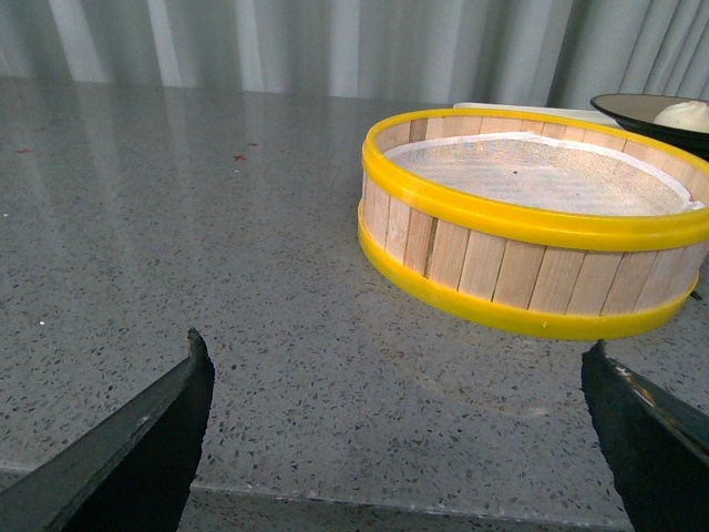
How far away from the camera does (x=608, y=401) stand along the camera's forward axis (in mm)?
90

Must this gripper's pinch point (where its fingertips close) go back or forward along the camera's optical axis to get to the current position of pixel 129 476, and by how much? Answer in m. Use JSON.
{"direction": "back", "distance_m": 0.034}

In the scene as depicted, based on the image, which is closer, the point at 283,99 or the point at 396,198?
the point at 396,198

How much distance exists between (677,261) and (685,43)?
65.7 centimetres

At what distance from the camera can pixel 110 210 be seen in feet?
1.099

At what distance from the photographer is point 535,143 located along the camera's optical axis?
379 mm

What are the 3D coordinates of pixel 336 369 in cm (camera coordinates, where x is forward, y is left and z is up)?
(20.1, 0.8, -4.4)

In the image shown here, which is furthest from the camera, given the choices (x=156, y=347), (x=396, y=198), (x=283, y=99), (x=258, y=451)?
(x=283, y=99)

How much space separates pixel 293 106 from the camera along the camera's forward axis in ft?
2.253

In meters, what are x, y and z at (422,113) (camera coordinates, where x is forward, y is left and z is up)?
(0.361, -0.056, 0.130)

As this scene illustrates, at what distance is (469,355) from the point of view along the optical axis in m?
0.214

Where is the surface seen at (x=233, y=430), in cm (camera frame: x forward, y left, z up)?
(17.0, 4.7, -6.1)

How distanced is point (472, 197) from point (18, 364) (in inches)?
8.66

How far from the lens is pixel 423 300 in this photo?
0.247 m

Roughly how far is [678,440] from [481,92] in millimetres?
764

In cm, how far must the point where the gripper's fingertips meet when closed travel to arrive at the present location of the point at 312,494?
7.7

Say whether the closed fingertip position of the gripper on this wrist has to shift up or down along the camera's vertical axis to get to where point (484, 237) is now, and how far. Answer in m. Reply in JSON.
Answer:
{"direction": "up", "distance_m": 0.038}

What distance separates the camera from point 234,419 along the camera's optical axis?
0.175 m

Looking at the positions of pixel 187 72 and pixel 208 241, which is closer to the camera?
pixel 208 241

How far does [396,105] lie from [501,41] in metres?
0.192

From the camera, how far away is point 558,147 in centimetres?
37.3

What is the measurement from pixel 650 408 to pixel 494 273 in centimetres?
14.2

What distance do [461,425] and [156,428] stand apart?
0.437 ft

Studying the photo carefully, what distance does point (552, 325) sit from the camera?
221 millimetres

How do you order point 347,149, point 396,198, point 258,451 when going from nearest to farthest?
point 258,451
point 396,198
point 347,149

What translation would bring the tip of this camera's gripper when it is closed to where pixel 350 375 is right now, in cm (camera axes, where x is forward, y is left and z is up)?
(9.6, 1.0, -2.5)

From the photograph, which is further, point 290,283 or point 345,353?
point 290,283
